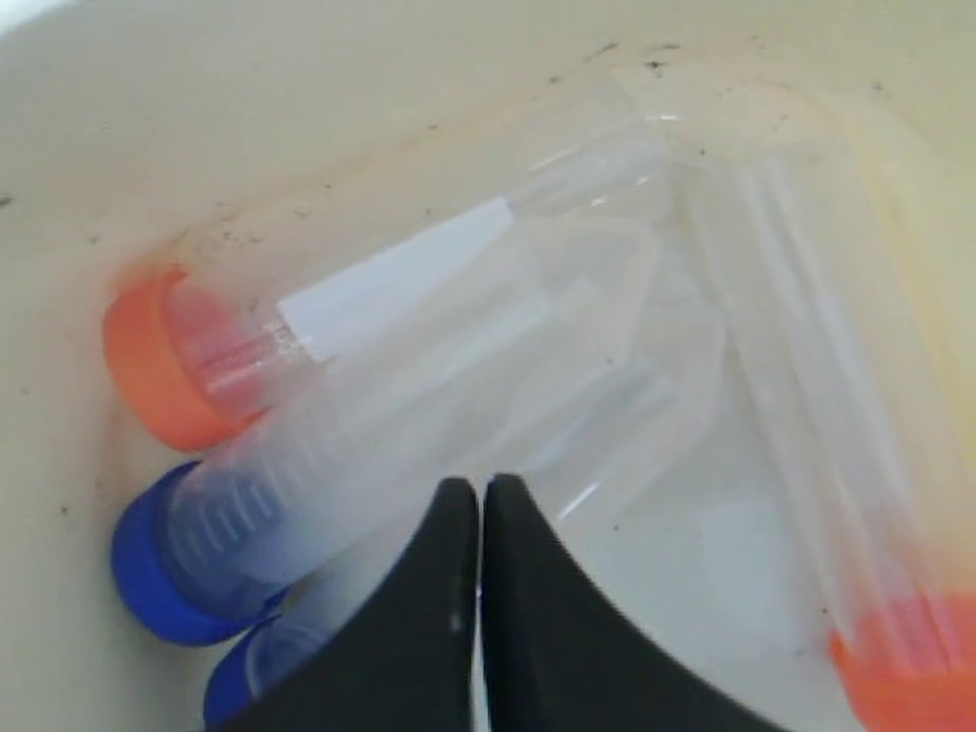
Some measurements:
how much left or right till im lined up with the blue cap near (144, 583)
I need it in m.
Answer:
0.061 to the left
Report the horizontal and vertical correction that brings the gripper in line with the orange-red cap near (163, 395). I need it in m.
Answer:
0.057 to the left and 0.014 up
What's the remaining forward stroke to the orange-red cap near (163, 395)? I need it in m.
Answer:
0.023
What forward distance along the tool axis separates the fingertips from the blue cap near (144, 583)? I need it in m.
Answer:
0.012
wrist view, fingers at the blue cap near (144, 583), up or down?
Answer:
down
